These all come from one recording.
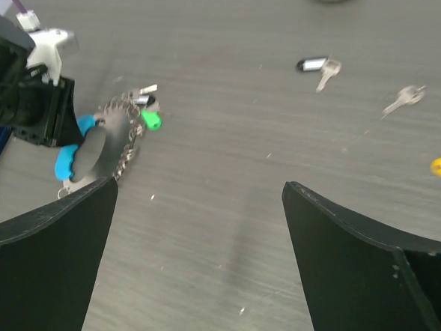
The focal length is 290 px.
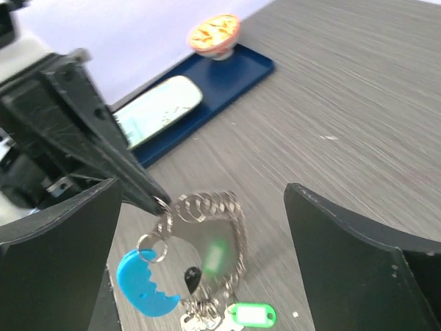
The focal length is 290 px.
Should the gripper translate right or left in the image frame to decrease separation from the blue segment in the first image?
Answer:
left
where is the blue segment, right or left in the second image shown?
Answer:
left
